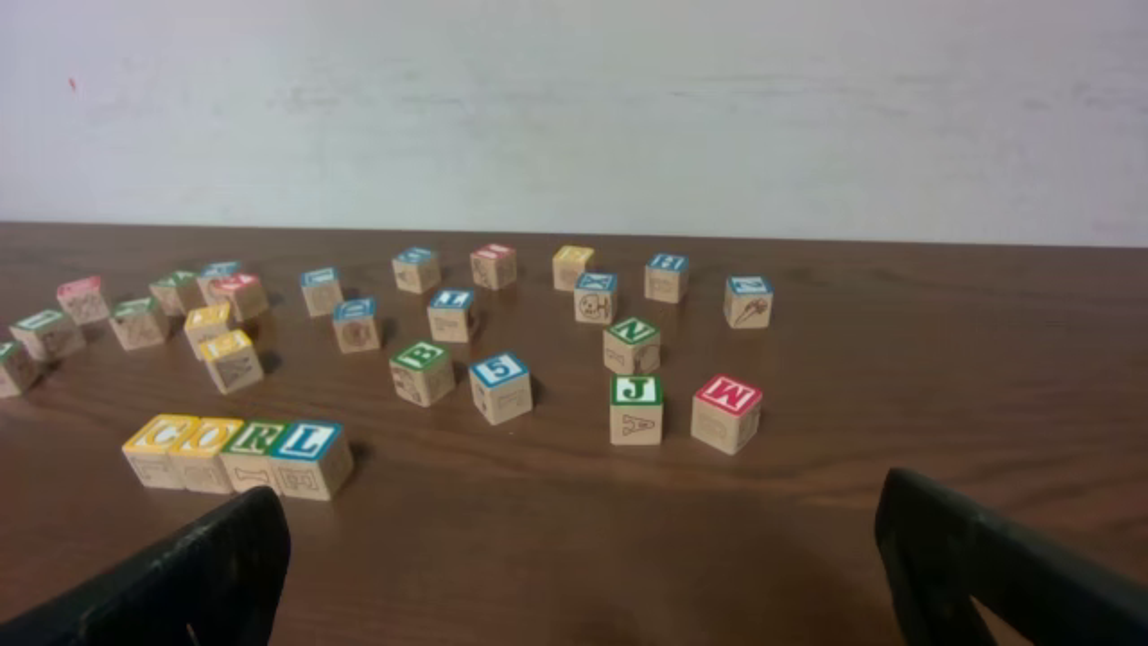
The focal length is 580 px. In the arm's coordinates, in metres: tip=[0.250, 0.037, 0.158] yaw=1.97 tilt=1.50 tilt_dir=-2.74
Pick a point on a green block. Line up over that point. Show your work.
Green block: at (635, 392)
Where the gripper would land: below the picture
Offset right in the picture ≈ 0.032 m
Offset up in the picture ≈ 0.215 m
Picture right, in the arm's axes = (cos(yaw), sin(yaw)) = (cos(1.97), sin(1.97)) = (-0.389, 0.921)
Picture up, in the arm's axes = (-sin(yaw), cos(yaw)) = (-0.921, -0.389)
Move = offset right × picture right + offset up × picture up = 0.032 × (-0.389, 0.921) + 0.215 × (-0.921, -0.389) = (-0.210, -0.054) m
New position = tip + move = (0.250, 0.037) + (-0.210, -0.054) = (0.040, -0.017) m
Length of the move = √((-0.210)² + (-0.054)²) = 0.217 m
Lined up before the move (within 0.02 m)? 0.217 ≥ 0.02, so no
